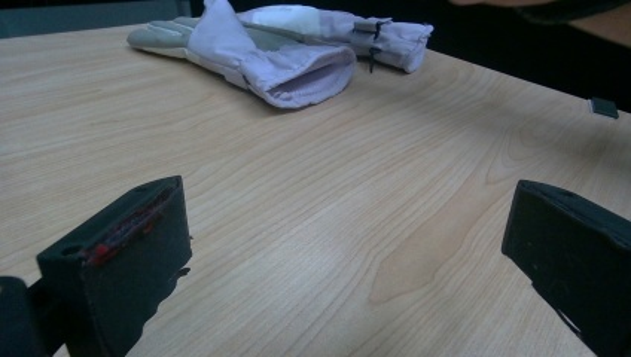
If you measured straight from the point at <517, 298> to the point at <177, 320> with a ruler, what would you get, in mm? 150 mm
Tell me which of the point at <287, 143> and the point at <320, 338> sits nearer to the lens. The point at <320, 338>
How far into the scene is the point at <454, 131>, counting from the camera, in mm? 272 mm
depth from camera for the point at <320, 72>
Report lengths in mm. 298 mm
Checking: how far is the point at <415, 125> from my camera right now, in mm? 276 mm
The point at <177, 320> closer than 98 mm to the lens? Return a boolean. False
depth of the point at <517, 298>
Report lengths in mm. 149 mm
